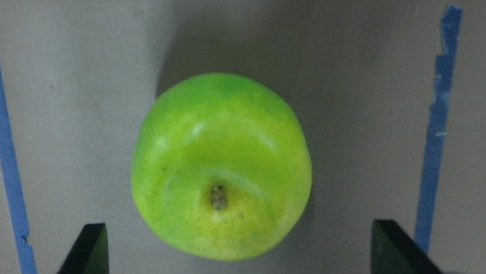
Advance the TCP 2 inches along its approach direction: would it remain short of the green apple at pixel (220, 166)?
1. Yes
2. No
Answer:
2
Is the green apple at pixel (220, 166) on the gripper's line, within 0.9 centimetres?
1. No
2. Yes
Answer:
1
